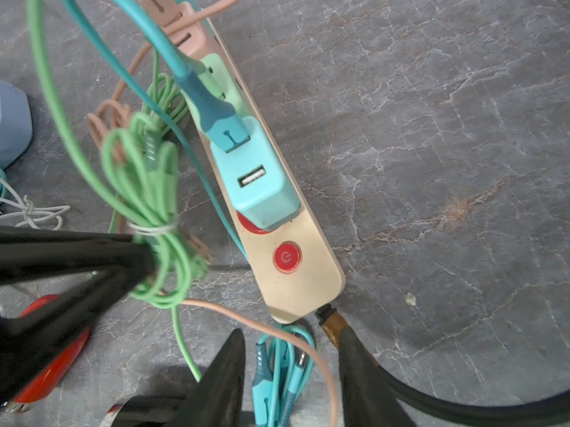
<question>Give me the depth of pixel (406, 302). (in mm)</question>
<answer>approx. 145 mm</answer>
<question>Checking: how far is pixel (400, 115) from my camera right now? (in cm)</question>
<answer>approx. 16.7 cm</answer>
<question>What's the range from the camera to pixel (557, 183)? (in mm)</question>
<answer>approx. 135 mm</answer>
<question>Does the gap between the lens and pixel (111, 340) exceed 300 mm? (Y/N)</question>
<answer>N</answer>
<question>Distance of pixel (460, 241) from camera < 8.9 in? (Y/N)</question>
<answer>Y</answer>
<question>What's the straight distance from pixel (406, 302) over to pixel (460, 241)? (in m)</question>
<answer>approx. 0.047 m</answer>
